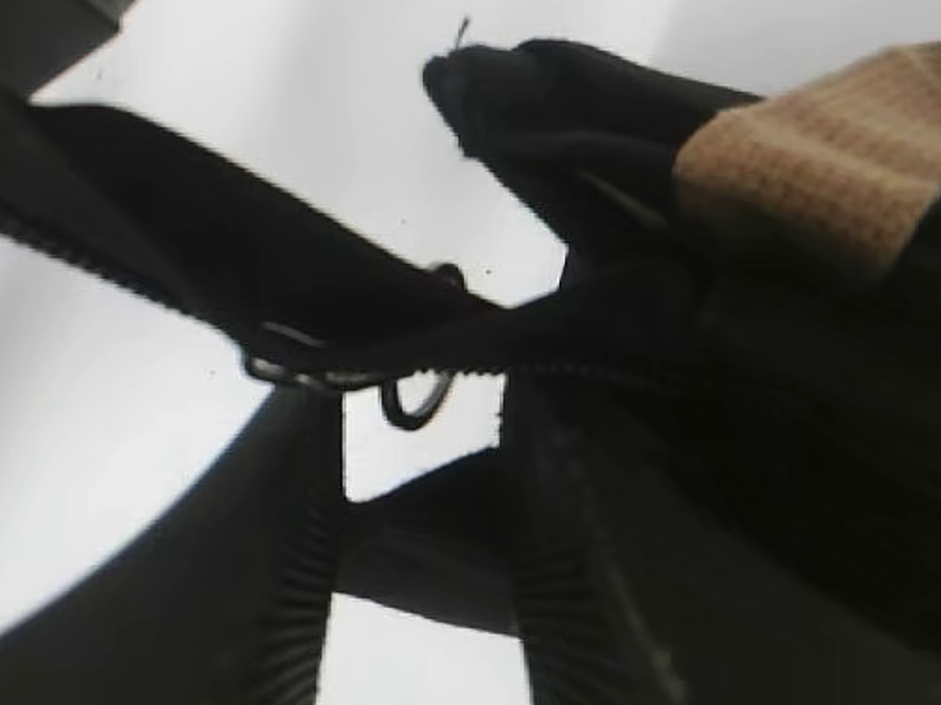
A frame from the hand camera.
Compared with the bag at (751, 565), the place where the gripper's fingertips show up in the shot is higher.
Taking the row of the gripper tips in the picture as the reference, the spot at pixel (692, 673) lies below it.
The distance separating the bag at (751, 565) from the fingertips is 6 cm.
